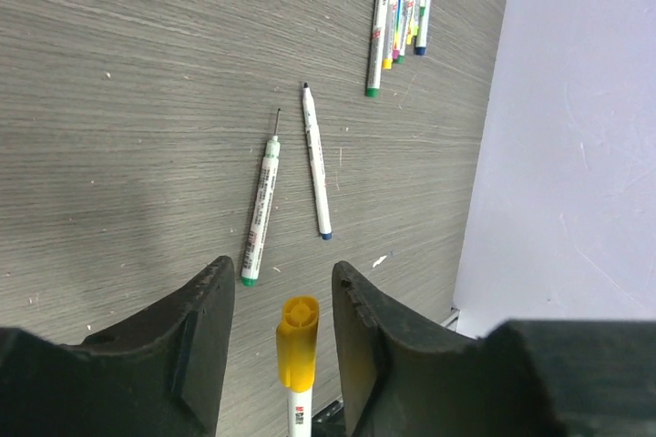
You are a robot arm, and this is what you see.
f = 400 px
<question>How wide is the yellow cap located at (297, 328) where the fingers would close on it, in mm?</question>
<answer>13 millimeters</answer>
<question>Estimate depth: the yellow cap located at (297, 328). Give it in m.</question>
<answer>0.129 meters</answer>
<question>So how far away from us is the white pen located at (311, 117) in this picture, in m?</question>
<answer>0.295 meters</answer>
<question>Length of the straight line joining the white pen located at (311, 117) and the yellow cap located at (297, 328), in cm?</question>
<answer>20.1 centimeters</answer>
